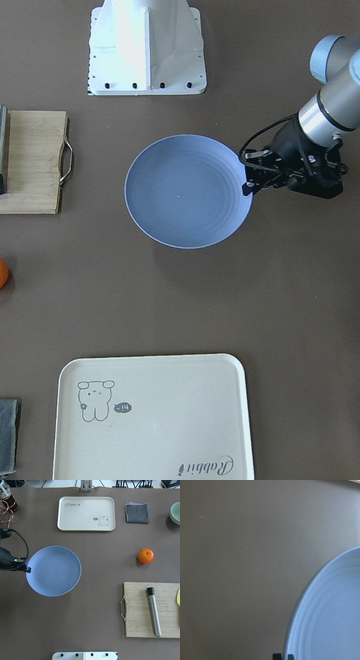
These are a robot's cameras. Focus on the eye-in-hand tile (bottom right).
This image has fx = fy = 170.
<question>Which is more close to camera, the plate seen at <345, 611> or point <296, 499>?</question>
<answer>The plate seen at <345, 611></answer>
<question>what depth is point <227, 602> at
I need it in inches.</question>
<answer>About 9.5 in</answer>
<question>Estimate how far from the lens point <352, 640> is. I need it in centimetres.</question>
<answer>About 21.0 cm</answer>
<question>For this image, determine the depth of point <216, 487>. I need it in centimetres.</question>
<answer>About 24.3 cm</answer>
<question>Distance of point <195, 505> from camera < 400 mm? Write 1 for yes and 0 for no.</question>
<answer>1</answer>
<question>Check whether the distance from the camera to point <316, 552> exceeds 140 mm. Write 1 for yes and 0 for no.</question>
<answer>1</answer>
